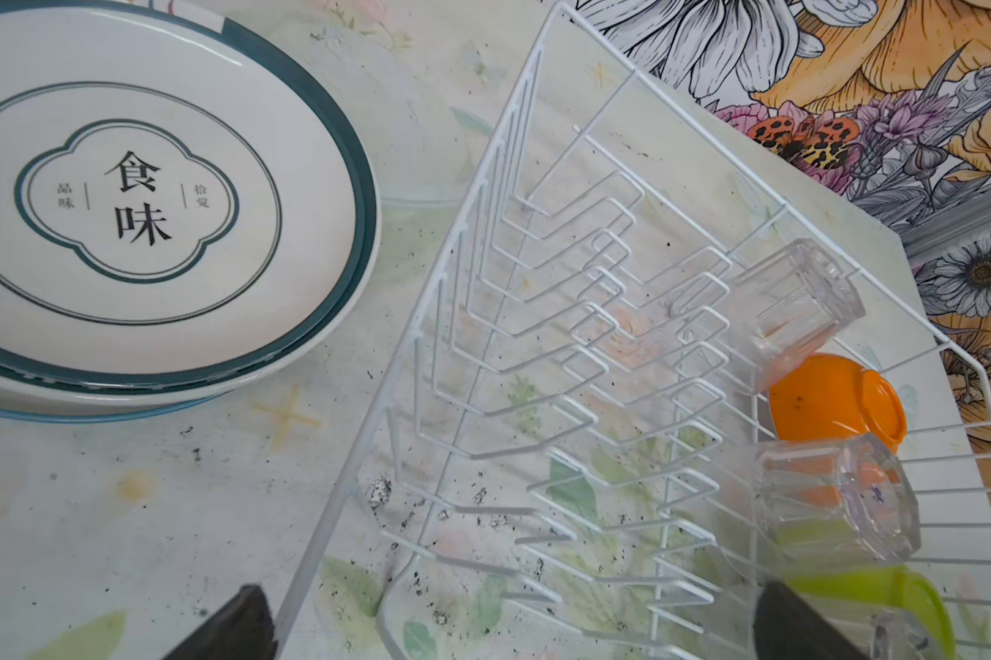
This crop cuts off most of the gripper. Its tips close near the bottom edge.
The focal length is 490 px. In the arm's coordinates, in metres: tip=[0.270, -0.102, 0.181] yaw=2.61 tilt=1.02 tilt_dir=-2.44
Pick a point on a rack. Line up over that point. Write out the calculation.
Rack: at (516, 573)
Spot straight below the gripper: (333, 611)
Offset right in the image ≈ 0.092 m
Offset up in the image ≈ 0.016 m
Image right, in the arm's axes = (cos(yaw), sin(yaw)) = (cos(2.61), sin(2.61)) = (-0.862, 0.507)
Image up, in the arm's axes = (-sin(yaw), cos(yaw)) = (-0.507, -0.862)
Move = offset right × image right + offset up × image up = 0.092 × (-0.862, 0.507) + 0.016 × (-0.507, -0.862) = (-0.087, 0.033) m
New position = tip + move = (0.270, -0.102) + (-0.087, 0.033) = (0.183, -0.069) m
Distance to move = √((-0.087)² + 0.033²) = 0.093 m
Lined up already (within 0.02 m)? 0.093 ≥ 0.02, so no
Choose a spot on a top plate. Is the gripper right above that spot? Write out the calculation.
Top plate: at (107, 204)
Spot straight below the gripper: (333, 611)
Offset right in the image ≈ -0.124 m
Offset up in the image ≈ 0.148 m
Image right, in the arm's axes = (cos(yaw), sin(yaw)) = (cos(2.61), sin(2.61)) = (-0.862, 0.507)
Image up, in the arm's axes = (-sin(yaw), cos(yaw)) = (-0.507, -0.862)
Move = offset right × image right + offset up × image up = -0.124 × (-0.862, 0.507) + 0.148 × (-0.507, -0.862) = (0.032, -0.190) m
New position = tip + move = (0.270, -0.102) + (0.032, -0.190) = (0.302, -0.292) m
Distance to move = √(0.032² + (-0.190)²) = 0.193 m
Lined up (within 0.02 m)? 0.193 ≥ 0.02, so no
